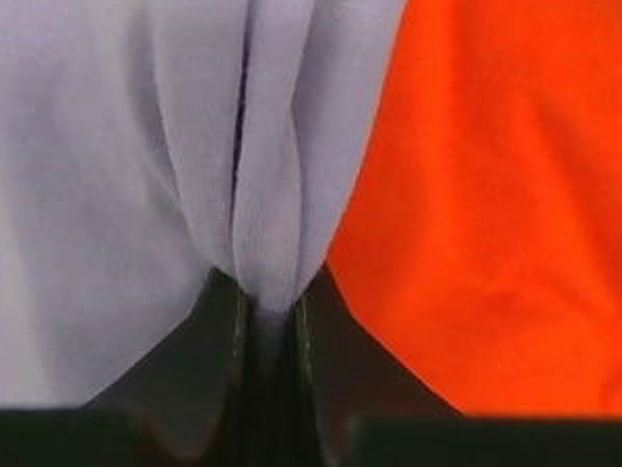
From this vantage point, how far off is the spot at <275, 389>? Depth: 0.103 meters.
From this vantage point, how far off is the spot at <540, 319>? Depth: 0.241 meters.
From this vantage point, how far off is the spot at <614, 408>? Depth: 0.245 meters.
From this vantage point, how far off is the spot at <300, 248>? Depth: 0.120 meters.
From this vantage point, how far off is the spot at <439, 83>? Depth: 0.237 meters.
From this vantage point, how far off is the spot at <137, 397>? Depth: 0.082 meters.
